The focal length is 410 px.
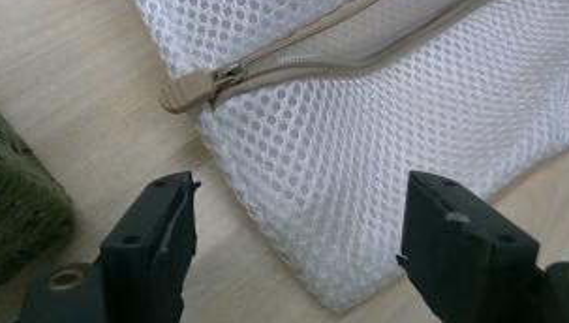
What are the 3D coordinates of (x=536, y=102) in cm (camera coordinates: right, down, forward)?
(9.7, -2.3, 16.1)

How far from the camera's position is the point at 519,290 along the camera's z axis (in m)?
0.07

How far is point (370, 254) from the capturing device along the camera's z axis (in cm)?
13.3

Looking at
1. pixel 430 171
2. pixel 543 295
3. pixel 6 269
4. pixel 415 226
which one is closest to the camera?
pixel 543 295

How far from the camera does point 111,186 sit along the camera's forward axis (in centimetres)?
13.7

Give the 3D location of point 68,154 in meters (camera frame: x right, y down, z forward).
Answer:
(-0.076, -0.002, 0.140)

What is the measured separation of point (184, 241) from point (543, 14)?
0.18 metres

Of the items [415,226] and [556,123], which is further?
[556,123]

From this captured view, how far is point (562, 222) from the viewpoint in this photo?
0.15 m

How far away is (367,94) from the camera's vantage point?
0.15 m

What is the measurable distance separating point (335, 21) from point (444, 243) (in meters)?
0.11

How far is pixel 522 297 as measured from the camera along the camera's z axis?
6.5 centimetres

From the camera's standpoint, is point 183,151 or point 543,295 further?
point 183,151

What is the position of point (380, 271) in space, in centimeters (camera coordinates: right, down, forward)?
(3.1, 3.5, 13.1)

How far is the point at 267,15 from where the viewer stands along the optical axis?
0.496 feet

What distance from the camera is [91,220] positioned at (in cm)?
13.2

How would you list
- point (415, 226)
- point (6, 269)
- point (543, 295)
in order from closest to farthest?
point (543, 295) → point (415, 226) → point (6, 269)

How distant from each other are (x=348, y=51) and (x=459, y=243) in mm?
105

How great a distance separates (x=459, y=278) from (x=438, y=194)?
0.02 meters

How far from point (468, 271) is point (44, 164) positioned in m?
0.14

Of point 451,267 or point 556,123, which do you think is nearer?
point 451,267

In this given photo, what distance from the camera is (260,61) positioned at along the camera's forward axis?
0.15 meters

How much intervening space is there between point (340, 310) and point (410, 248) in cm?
4.8
